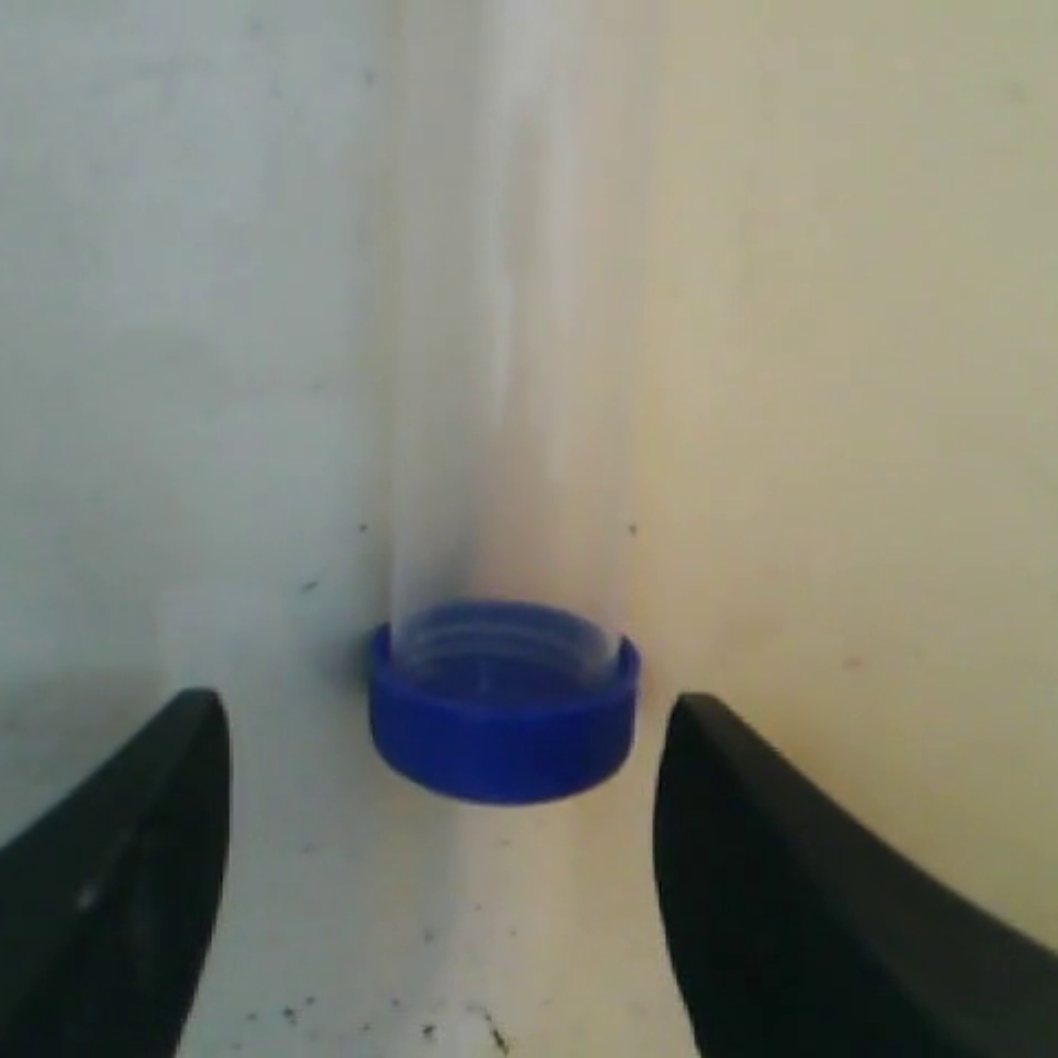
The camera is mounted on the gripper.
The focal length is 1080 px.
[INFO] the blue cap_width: 30 millimeters
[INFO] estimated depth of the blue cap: 116 millimeters
